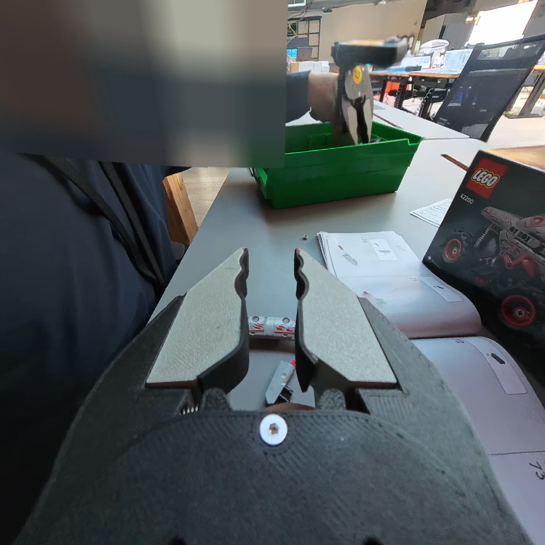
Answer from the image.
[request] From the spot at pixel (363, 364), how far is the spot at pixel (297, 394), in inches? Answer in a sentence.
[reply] Taking depth into account, the spot at pixel (363, 364) and the spot at pixel (297, 394) are 5.9 inches apart.
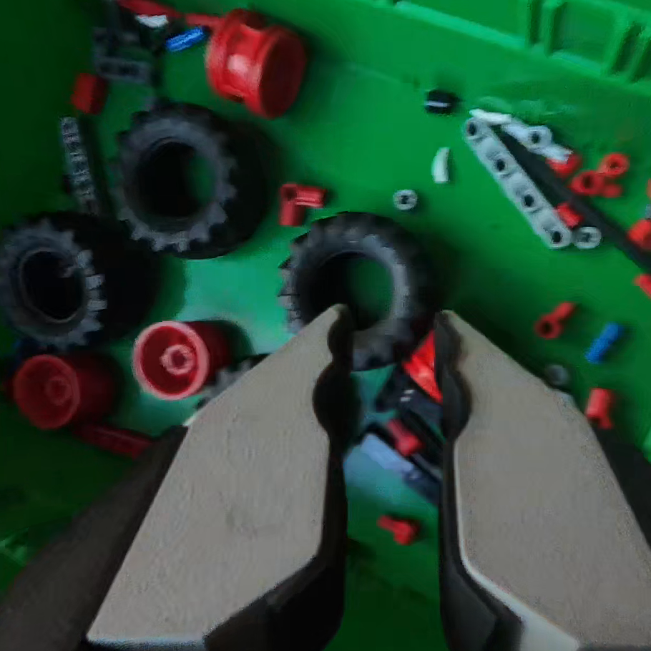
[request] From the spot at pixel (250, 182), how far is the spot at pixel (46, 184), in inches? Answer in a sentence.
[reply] Taking depth into account, the spot at pixel (250, 182) and the spot at pixel (46, 184) are 3.8 inches apart.
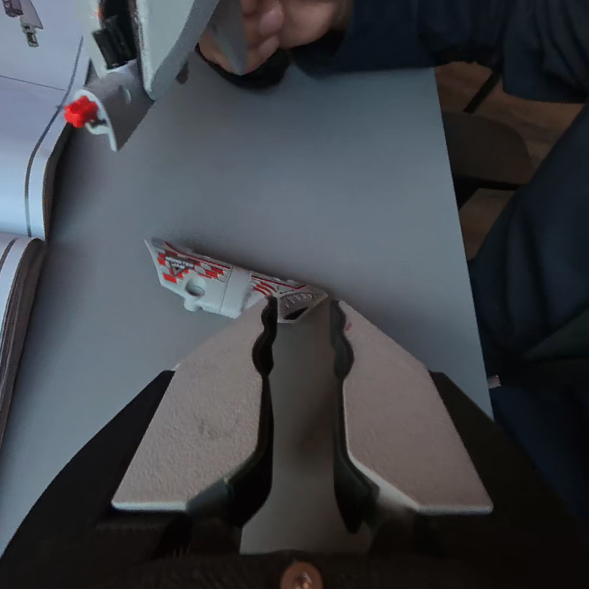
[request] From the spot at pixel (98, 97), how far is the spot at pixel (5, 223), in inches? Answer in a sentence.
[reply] Taking depth into account, the spot at pixel (98, 97) and the spot at pixel (5, 223) are 3.6 inches apart.
